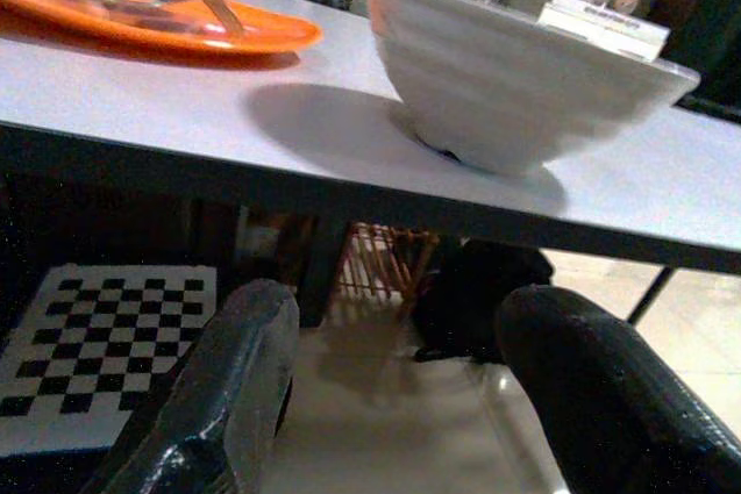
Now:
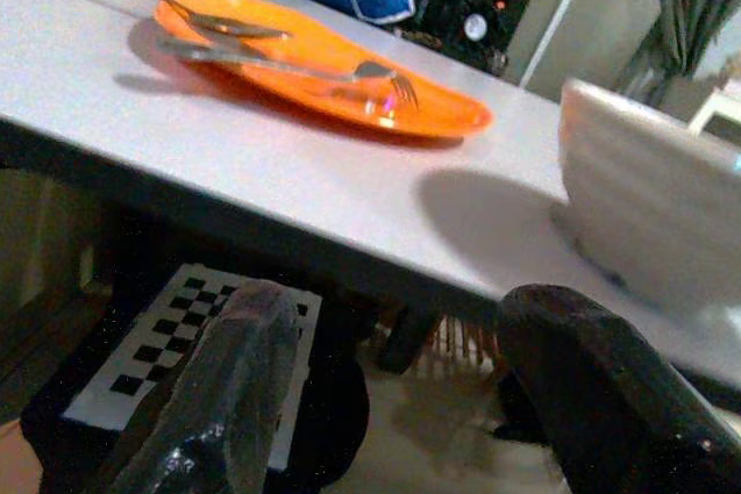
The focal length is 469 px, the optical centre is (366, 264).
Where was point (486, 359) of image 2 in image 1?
[394, 293]
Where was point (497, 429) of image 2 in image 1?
[417, 353]
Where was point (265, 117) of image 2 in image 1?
[63, 53]
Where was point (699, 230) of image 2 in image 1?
[503, 85]
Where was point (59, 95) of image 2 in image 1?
out of view
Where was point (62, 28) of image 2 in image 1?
out of view
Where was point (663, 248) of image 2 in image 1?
[481, 111]
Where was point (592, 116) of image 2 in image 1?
out of view
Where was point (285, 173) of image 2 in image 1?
[94, 104]
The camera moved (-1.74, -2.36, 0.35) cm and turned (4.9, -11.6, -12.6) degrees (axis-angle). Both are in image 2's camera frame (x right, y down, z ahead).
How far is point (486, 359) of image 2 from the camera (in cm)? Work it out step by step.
In image 1: (394, 293)
Lens distortion: small
Corrected for the turn = (394, 293) rotated by (-4.9, 11.6, 12.6) degrees = (480, 351)
Parallax in y = 351 − 359 = -8 px, too small to triangulate
Estimated depth ≈ 138.9 cm
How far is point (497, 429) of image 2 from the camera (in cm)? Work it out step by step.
In image 1: (417, 353)
Lens distortion: small
Corrected for the turn = (417, 353) rotated by (-4.9, 11.6, 12.6) degrees = (491, 420)
Parallax in y = 420 − 429 = -9 px, too small to triangulate
Estimated depth ≈ 117.2 cm
